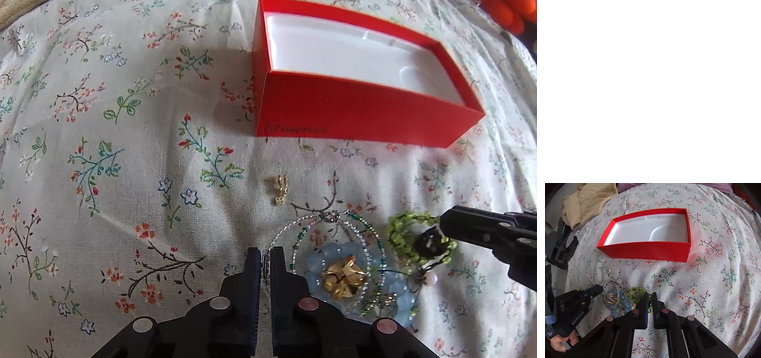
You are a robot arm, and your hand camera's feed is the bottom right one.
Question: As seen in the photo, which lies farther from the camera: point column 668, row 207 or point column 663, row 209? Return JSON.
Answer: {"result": "point column 668, row 207"}

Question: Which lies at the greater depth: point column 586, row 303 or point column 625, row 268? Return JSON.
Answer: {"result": "point column 625, row 268"}

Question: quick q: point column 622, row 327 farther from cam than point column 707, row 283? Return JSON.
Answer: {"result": false}

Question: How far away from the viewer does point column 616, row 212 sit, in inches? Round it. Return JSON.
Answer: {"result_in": 11}

